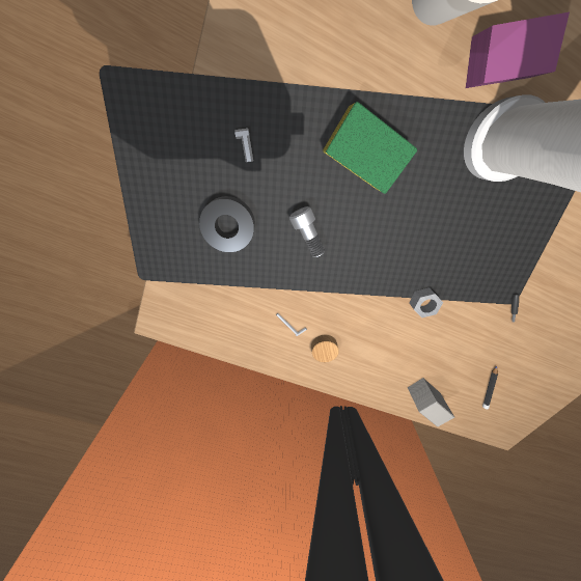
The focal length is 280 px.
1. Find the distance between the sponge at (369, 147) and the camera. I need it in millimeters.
318 mm
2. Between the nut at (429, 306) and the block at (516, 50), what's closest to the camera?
The block
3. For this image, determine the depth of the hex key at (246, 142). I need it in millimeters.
338 mm
